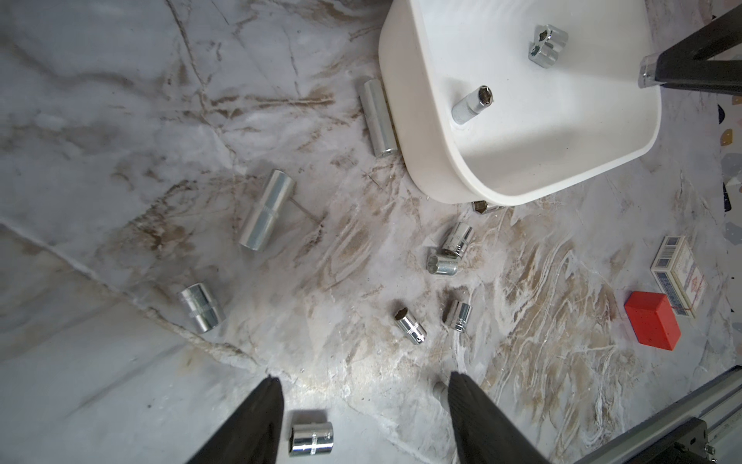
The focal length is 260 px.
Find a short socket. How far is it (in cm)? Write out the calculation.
Location: (312, 437)
Opposite edges: (289, 440), (333, 437)
Apparent span = √((333 − 289)² + (440 − 437)²) = 44 px
True span ≈ 2.7 cm
Depth = focal length × true span ÷ apparent span = 260 × 2.7 ÷ 44 = 16.0 cm
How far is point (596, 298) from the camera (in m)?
0.295
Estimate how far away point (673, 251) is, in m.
0.335
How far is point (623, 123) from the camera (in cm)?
24.4
